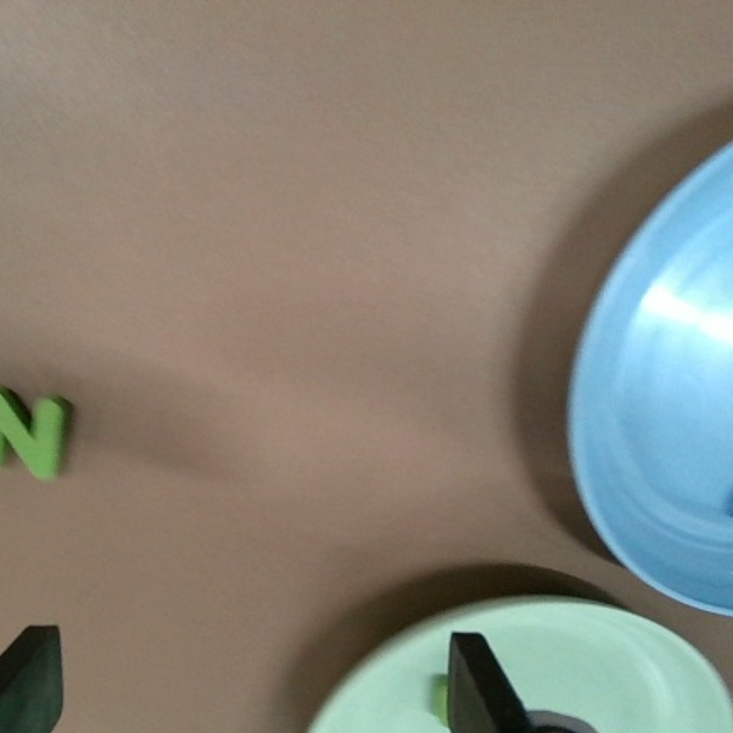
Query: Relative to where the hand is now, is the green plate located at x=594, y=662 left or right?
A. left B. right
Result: B.
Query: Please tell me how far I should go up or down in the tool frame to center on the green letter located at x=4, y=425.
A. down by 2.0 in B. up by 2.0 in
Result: B.
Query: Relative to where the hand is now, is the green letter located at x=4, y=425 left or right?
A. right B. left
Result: B.
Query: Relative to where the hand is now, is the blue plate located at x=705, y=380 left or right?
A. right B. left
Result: A.
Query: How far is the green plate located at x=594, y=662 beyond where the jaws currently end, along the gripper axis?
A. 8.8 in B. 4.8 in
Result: B.
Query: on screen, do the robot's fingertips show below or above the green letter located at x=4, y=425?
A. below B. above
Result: A.
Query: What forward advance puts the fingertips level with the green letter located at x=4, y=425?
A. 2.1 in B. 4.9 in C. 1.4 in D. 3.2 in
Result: D.
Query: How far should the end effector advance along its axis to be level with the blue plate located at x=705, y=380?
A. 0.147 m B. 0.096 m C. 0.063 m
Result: B.
